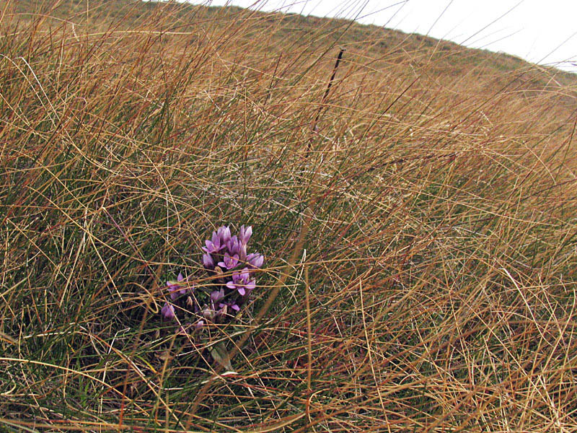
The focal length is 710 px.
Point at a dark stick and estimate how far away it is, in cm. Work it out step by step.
Position in the image: (325, 98)
Opposite edges: (306, 156), (341, 47)
Apparent size = √((341 - 306)² + (156 - 47)²) = 114 px
Actual size ≈ 20.0 cm
Distance from the camera = focal length × actual size / apparent size = 710 × 20.0 / 114 = 124.6 cm
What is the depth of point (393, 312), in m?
0.96
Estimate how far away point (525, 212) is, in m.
1.14
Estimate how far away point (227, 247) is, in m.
0.90
